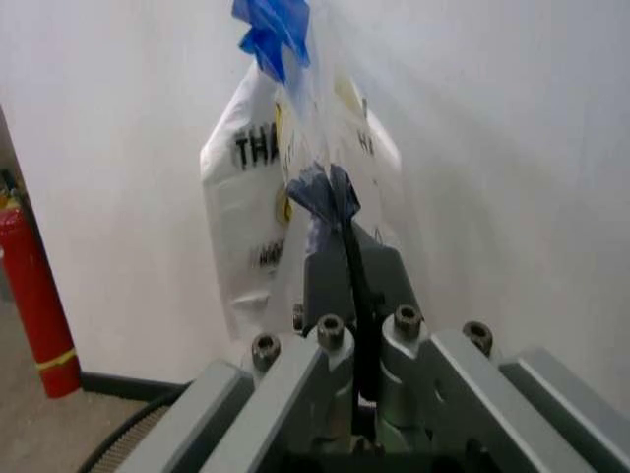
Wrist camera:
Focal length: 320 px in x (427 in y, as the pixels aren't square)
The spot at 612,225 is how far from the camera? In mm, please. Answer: 427 millimetres, roughly.
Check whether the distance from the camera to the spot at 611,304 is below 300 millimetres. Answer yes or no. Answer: No.
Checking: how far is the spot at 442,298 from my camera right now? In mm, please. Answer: Estimated at 525 millimetres.
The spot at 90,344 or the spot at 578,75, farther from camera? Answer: I'd go with the spot at 90,344.
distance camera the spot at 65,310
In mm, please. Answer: About 882 millimetres.
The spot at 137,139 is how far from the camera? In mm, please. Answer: The depth is 658 millimetres.
